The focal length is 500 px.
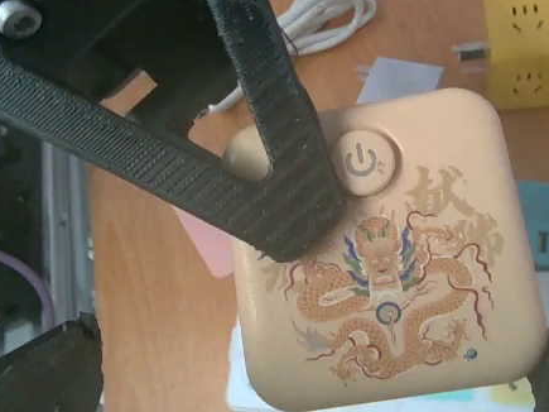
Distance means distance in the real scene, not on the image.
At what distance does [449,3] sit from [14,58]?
0.385m

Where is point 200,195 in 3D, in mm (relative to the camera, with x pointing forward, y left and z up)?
(91, 13, 2)

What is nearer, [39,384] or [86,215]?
[39,384]

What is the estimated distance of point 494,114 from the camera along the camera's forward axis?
92 millimetres

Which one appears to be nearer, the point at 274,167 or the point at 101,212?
the point at 274,167

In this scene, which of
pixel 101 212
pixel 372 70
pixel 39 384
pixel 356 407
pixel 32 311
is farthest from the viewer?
pixel 101 212

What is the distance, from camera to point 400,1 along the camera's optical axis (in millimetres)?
408

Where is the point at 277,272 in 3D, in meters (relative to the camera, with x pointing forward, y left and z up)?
(0.095, -0.001, -0.012)

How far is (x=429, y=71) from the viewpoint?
1.095ft

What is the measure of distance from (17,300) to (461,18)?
0.402 meters

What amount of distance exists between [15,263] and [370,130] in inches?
14.26

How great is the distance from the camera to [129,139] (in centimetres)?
9.0

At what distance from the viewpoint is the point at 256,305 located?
95 millimetres

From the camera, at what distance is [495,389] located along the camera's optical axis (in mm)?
238

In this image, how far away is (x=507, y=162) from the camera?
0.090 meters

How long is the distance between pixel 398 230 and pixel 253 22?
4.6 cm

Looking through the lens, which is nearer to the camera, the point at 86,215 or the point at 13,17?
the point at 13,17

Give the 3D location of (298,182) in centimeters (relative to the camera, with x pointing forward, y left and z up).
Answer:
(9.0, -0.4, 0.4)

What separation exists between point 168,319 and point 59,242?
0.400 feet

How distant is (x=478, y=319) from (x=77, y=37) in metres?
0.090

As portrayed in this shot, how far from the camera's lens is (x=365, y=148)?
9.2cm

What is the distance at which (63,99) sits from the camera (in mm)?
89

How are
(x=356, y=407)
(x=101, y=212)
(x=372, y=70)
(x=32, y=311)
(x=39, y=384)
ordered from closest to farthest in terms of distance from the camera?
(x=39, y=384), (x=356, y=407), (x=372, y=70), (x=32, y=311), (x=101, y=212)
